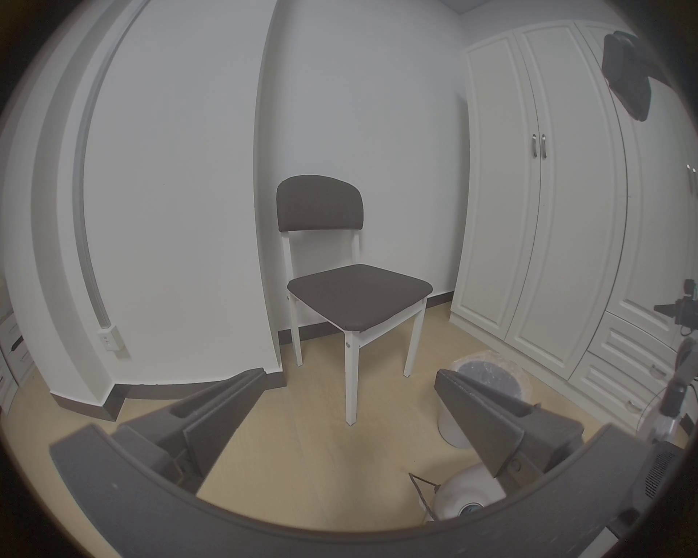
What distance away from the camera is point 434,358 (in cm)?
86.5

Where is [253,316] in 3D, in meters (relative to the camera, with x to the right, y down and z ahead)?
(-0.310, 0.118, 0.571)

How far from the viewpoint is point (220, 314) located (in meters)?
0.523

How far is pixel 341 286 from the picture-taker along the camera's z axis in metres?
0.593

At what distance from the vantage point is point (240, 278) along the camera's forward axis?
52.0 centimetres

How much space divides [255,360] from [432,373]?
749mm

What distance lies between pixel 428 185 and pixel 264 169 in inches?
35.69

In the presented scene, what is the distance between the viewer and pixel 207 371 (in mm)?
552

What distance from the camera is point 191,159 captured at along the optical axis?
35.7cm

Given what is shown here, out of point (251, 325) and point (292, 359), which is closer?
point (251, 325)

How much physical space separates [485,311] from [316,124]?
1269mm

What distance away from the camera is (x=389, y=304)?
477 mm

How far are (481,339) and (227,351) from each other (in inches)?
50.11

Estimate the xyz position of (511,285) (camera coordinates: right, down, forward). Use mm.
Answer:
(802, 29, 752)

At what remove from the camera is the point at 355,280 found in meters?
0.636

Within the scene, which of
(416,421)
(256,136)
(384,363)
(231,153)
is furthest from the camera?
(384,363)

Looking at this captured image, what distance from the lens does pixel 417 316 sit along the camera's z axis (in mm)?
657

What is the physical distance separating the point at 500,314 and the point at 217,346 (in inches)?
50.46

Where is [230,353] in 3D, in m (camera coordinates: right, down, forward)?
(-0.419, 0.260, 0.572)

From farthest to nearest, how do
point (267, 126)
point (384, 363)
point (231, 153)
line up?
point (384, 363), point (267, 126), point (231, 153)

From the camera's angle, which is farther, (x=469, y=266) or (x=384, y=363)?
(x=469, y=266)

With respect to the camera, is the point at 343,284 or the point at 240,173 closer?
the point at 240,173

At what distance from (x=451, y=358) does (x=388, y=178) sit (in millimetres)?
985
